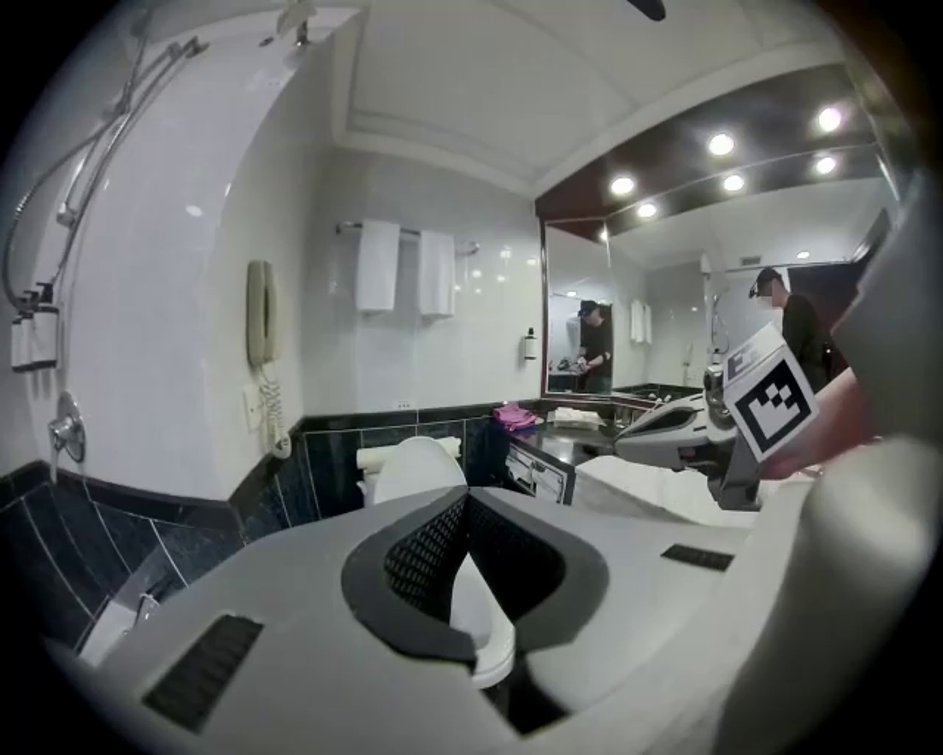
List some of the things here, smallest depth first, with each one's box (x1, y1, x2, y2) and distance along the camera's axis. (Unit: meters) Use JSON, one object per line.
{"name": "white towel", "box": [355, 220, 399, 313], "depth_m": 0.735}
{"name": "white toilet paper roll", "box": [357, 436, 461, 473], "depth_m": 0.786}
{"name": "white towel", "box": [418, 230, 455, 317], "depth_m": 0.834}
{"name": "metal towel rack", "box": [336, 221, 480, 257], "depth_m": 0.976}
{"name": "white towel", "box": [550, 407, 606, 429], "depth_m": 1.034}
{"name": "pink cloth", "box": [494, 403, 536, 431], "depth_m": 1.067}
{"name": "soap dispenser bottle", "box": [525, 327, 538, 360], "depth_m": 1.109}
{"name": "white towel", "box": [631, 299, 644, 342], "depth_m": 1.176}

